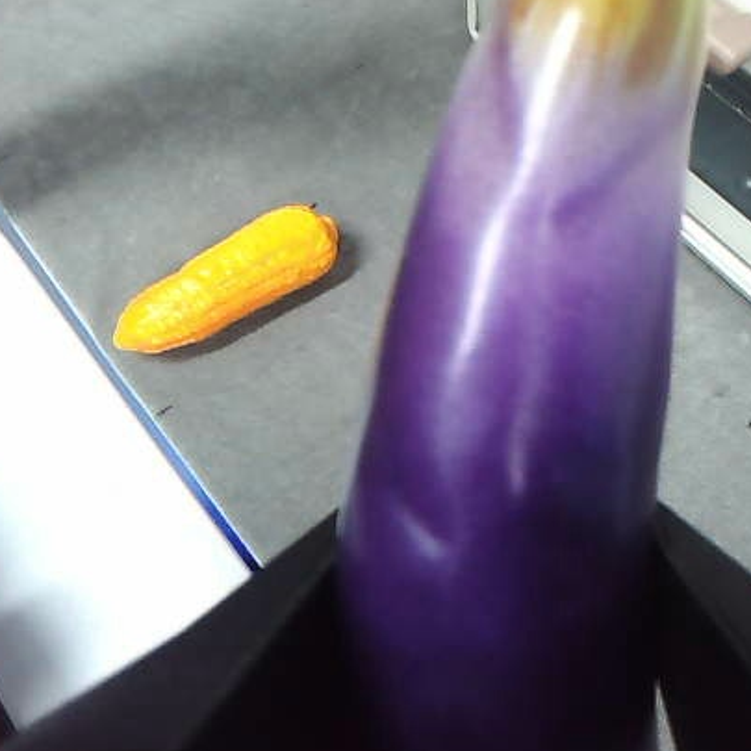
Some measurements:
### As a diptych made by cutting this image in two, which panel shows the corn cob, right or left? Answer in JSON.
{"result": "left"}

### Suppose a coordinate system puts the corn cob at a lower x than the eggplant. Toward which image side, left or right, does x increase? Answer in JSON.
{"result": "right"}

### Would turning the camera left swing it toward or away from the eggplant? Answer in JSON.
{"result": "away from"}

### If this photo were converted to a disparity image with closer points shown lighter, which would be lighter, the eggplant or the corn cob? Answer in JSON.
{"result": "the eggplant"}

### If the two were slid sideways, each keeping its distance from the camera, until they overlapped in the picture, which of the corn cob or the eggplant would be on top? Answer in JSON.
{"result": "the eggplant"}

